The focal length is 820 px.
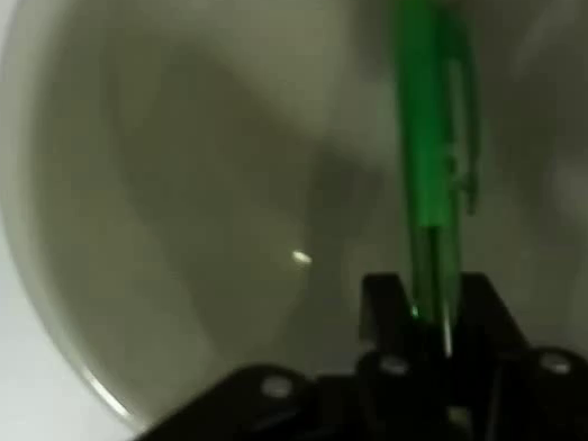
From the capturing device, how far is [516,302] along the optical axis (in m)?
0.189

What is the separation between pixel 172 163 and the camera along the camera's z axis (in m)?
0.167

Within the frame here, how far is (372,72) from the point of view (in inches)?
7.13

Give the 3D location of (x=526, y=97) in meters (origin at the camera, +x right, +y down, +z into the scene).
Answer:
(0.050, -0.027, 0.181)

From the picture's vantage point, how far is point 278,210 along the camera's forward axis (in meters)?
0.187

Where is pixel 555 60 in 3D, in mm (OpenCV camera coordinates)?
(55, -33, 174)

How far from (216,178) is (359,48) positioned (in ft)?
0.136

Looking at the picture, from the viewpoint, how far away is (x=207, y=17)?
0.523 ft

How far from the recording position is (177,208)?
0.169m

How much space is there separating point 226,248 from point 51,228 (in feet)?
0.192

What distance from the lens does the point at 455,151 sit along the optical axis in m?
0.159

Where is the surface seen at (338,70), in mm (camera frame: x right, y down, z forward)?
(10, -33, 180)

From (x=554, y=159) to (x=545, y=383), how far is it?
0.241 feet

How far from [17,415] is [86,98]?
11.3 centimetres

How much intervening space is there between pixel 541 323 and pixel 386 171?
1.90 inches

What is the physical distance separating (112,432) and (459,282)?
10.9cm

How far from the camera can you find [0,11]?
174 mm

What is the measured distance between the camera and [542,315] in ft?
0.602
